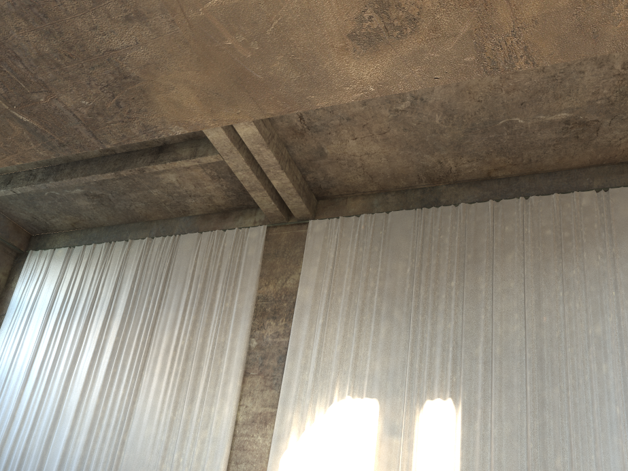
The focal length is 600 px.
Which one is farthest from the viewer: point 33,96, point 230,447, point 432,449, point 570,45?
point 230,447

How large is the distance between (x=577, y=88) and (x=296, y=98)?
833cm

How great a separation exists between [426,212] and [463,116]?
221 cm

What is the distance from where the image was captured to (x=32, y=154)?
485 cm

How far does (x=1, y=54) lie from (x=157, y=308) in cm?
1076

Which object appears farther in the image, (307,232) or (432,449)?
(307,232)

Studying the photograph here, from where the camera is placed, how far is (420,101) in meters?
11.4

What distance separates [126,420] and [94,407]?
107 cm

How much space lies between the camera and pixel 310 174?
13.6 m

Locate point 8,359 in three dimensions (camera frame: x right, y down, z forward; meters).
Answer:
(-7.96, 3.20, 15.17)

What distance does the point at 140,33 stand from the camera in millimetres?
3689

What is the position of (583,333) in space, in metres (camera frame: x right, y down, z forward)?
(4.68, 1.71, 10.33)

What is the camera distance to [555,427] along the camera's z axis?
9.63 m

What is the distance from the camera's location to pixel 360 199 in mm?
13974

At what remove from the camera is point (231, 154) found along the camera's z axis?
12.5 meters

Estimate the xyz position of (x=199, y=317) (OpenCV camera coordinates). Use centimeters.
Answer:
(-266, 189, 1366)

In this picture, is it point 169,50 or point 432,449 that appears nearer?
point 169,50

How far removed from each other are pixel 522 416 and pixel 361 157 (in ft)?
20.1

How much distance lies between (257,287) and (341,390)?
3.36 m

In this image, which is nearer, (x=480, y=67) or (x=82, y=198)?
(x=480, y=67)

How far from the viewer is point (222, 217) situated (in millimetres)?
15289

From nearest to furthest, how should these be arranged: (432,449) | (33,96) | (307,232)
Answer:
1. (33,96)
2. (432,449)
3. (307,232)

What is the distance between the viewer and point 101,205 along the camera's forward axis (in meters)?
15.9
